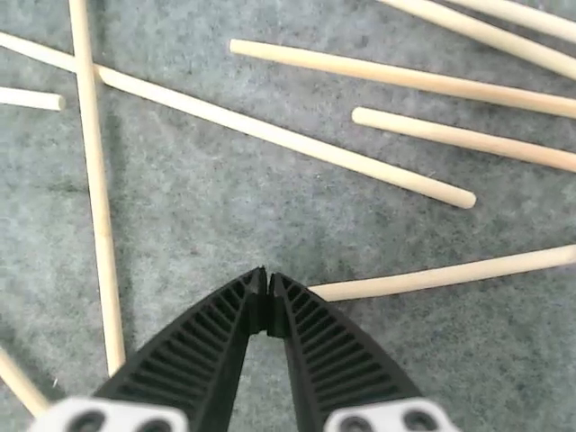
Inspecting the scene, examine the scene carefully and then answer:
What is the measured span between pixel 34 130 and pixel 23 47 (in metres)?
0.033

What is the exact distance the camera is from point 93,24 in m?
0.155

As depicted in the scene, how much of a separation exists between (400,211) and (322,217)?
26mm

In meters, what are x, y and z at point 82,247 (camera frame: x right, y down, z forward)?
(-0.073, 0.013, 0.149)

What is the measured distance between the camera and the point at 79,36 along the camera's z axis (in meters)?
0.149

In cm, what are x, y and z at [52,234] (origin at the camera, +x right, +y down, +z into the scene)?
(-8.5, 0.8, 15.1)

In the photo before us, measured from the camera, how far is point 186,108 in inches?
5.77

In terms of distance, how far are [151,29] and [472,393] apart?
168mm

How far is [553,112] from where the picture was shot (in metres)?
0.132

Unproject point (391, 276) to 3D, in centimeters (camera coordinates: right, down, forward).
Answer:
(3.5, 2.1, 13.4)

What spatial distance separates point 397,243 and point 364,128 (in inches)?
1.60

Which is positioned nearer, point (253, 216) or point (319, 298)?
point (319, 298)

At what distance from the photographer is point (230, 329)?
0.341ft

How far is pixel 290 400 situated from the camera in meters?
0.137

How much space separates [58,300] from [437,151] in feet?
0.470

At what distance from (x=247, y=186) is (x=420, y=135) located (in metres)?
0.061

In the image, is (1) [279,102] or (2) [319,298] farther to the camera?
(1) [279,102]

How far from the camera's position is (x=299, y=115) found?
0.143 metres

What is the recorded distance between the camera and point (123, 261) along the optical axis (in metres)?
0.147

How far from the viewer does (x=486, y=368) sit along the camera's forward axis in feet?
0.427
